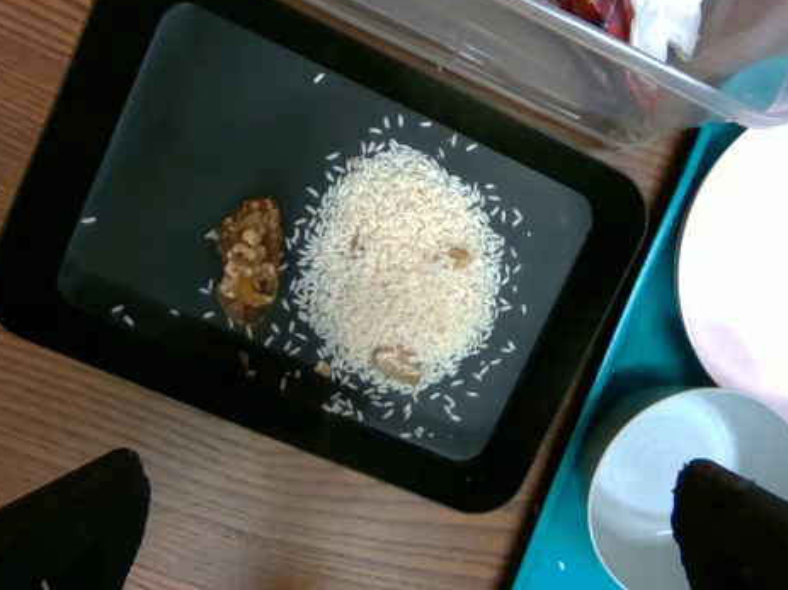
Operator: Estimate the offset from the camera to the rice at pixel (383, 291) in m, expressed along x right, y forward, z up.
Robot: (-0.016, 0.294, -0.003)
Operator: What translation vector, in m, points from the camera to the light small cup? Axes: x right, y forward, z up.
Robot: (0.148, 0.316, -0.082)
